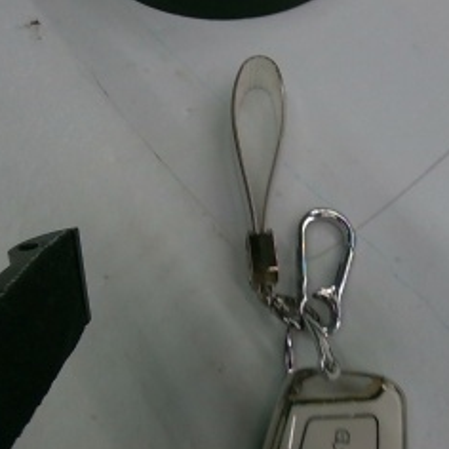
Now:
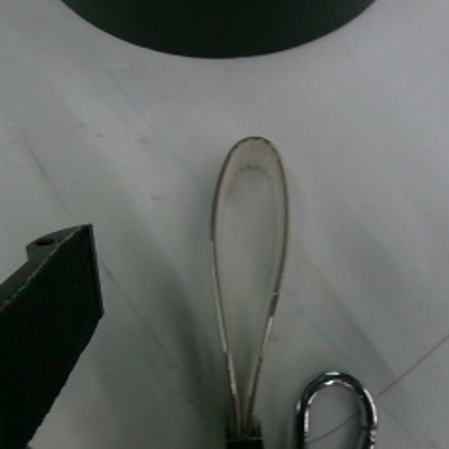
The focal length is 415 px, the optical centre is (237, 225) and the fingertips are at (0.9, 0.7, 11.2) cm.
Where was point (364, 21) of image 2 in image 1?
out of view
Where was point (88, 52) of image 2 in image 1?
[135, 19]
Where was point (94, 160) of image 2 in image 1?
[143, 87]
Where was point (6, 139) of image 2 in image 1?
[79, 75]
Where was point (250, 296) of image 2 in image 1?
[260, 168]
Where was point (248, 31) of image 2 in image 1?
out of view
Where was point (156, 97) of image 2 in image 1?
[186, 46]
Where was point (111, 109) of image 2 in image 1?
[153, 54]
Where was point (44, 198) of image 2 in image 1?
[109, 112]
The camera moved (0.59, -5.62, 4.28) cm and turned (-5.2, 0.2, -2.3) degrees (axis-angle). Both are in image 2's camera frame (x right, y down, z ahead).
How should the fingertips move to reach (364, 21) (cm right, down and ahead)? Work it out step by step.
Same point in image 1: out of view, so can't triangulate
Depth by eye ≈ 14.5 cm
Right of the camera = (x − centre x) × depth / focal length = (364 − 237) × 14.5 / 415 = 4.4 cm
Down from the camera = (y − centre y) × depth / focal length = (21 − 225) × 14.5 / 415 = -7.1 cm
From the fingertips = (right, down, depth) − fingertips = (4.4, -7.1, 14.5) − (0.9, 0.7, 11.2) = (3.5, -7.8, 3.3) cm
Between the fingers? no
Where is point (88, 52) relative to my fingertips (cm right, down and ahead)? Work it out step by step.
Same point in image 1: (135, 19)
Lens distortion: small
With the camera's turn undone = (135, 19) rotated by (5.2, -0.2, 2.3) degrees = (138, -35)
Disparity in y = -35 − 52 = -87 px
Pixels from centre = -35 − 225 = -260 px
Depth = (focal length × move down − pixels from centre × move ahead) / disparity = (415 × (-5.62) − (-260) × 4.28) / (-87) = (-2332.3 − (-1112.8)) / (-87) = -1219.5 / (-87) = 14.0 cm
Right of the camera = (x − centre x) × depth / focal length = (88 − 237) × 14.0 / 415 = -5.0 cm
Down from the camera = (y − centre y) × depth / focal length = (52 − 225) × 14.0 / 415 = -5.8 cm
From the fingertips = (right, down, depth) − fingertips = (-5.0, -5.8, 14.0) − (0.9, 0.7, 11.2) = (-5.9, -6.5, 2.8) cm
Between the fingers? no
